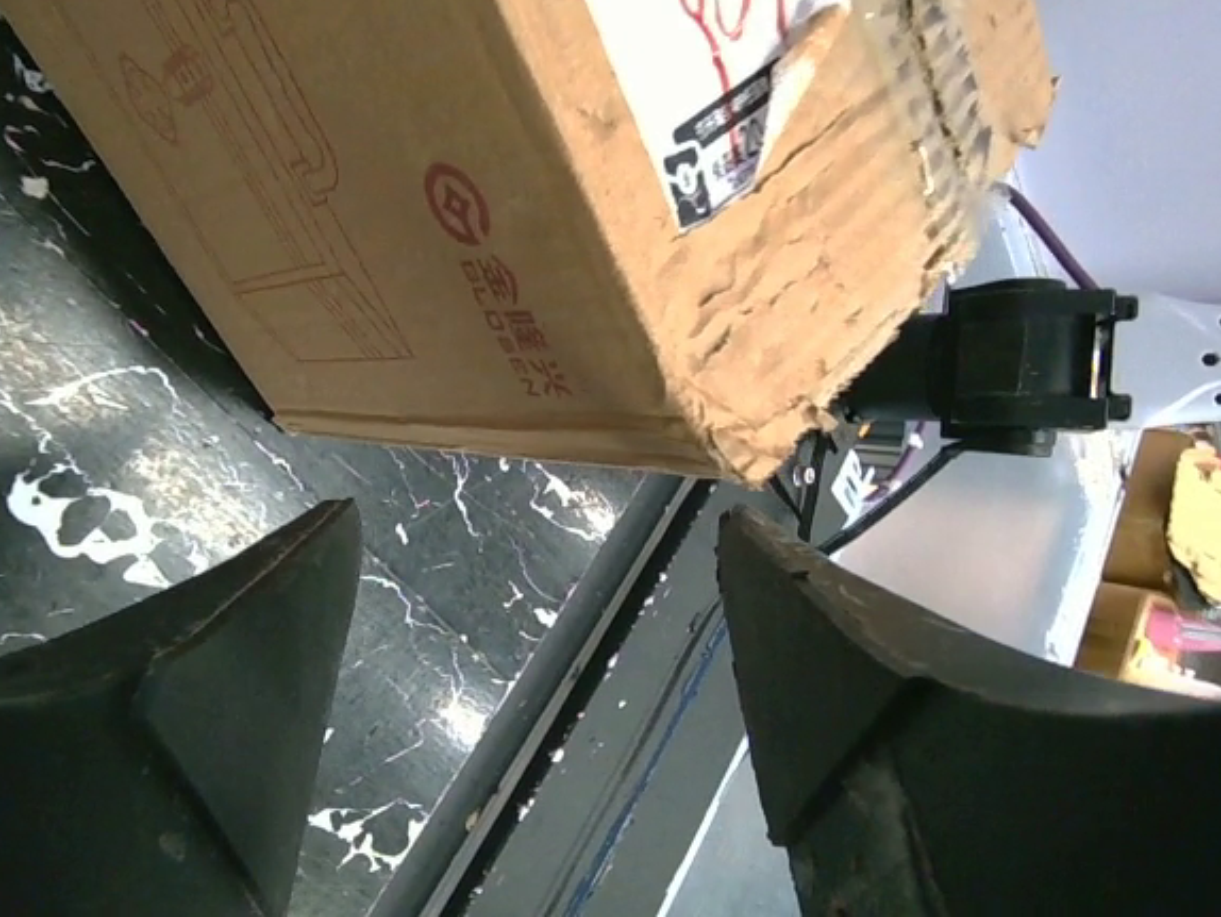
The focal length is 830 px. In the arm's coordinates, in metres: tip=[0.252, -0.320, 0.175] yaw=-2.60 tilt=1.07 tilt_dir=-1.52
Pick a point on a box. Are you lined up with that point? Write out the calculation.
Box: pixel (549, 177)
Spot straight below the gripper: (215, 474)
Offset right in the image ≈ -0.017 m, ignoring height (the point only appears right of the landing spot because of the viewpoint)
Offset up in the image ≈ 0.053 m
Image right, in the arm's axes = (cos(yaw), sin(yaw)) = (cos(-2.60), sin(-2.60)) = (-0.857, -0.516)
Image up, in the arm's axes = (-sin(yaw), cos(yaw)) = (0.516, -0.857)
Move = offset right * image right + offset up * image up = -0.017 * (-0.857, -0.516) + 0.053 * (0.516, -0.857) = (0.042, -0.037) m
Target = tip + move = (0.252, -0.320) + (0.042, -0.037) = (0.294, -0.357) m
Distance to move = sqrt(0.042^2 + (-0.037)^2) = 0.056 m
Lined up (within 0.02 m)? 0.056 >= 0.02, so no
